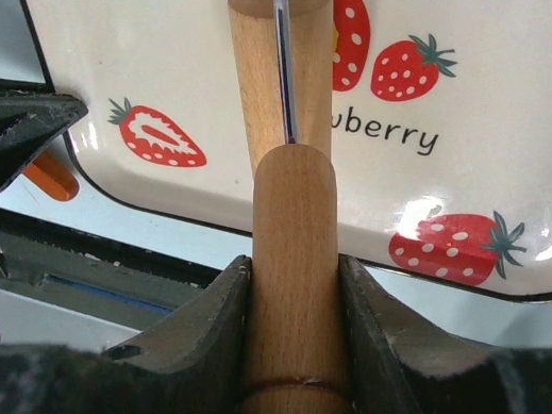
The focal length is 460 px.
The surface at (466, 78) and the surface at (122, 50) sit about 0.187 m from each other.
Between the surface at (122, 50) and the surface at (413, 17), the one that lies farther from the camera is the surface at (122, 50).
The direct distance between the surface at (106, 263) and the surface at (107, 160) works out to 0.141 m.
